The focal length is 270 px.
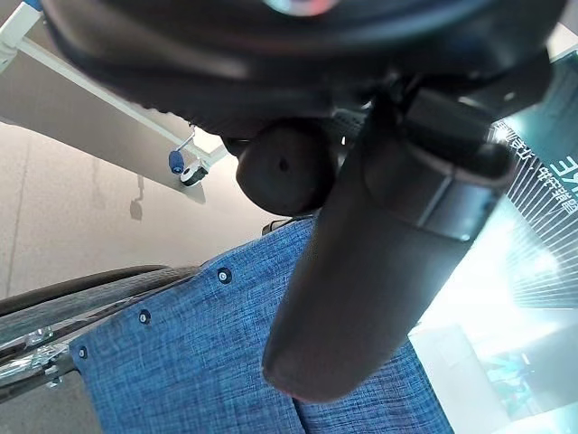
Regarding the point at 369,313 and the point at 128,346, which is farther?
the point at 128,346

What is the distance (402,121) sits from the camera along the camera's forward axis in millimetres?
51

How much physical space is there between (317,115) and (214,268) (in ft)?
0.577

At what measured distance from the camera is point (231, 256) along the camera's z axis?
0.206 m

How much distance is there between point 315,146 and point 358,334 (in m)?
0.046

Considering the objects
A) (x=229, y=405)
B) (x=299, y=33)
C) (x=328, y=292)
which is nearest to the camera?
(x=299, y=33)

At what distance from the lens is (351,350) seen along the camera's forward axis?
6.8 centimetres

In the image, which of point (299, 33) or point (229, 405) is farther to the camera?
point (229, 405)

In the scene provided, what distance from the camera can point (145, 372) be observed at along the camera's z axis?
0.224 metres

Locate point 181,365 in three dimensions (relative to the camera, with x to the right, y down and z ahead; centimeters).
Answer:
(-9.4, 10.8, 21.4)

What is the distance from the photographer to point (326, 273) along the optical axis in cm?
6.1

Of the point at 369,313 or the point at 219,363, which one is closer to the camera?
the point at 369,313

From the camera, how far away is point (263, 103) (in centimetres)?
5.2

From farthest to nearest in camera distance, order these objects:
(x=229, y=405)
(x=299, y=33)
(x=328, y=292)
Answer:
(x=229, y=405) > (x=328, y=292) > (x=299, y=33)

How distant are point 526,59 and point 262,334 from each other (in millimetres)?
194

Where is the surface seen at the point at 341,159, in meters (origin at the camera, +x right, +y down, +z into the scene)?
(0.010, -0.017, 0.069)

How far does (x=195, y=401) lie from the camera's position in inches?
8.24

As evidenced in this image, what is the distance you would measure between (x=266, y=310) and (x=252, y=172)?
0.475 ft

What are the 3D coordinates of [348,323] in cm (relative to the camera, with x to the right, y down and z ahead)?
(1.1, 2.2, 6.4)

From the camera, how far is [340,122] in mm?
64

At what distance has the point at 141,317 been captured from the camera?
0.227 metres

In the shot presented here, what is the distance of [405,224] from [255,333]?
17.2 centimetres

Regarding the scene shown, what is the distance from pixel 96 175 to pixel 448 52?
103.7 cm
